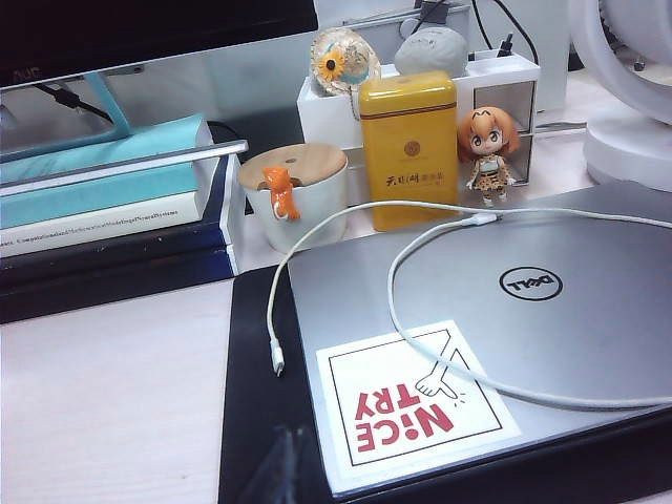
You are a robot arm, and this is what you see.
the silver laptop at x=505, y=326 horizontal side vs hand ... Right.
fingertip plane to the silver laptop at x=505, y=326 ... 17.2 centimetres.
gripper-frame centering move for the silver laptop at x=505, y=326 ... Right: 10.8 centimetres and down: 11.6 centimetres.
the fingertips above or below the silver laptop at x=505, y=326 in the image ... Below.
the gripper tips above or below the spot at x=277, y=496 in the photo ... Above.
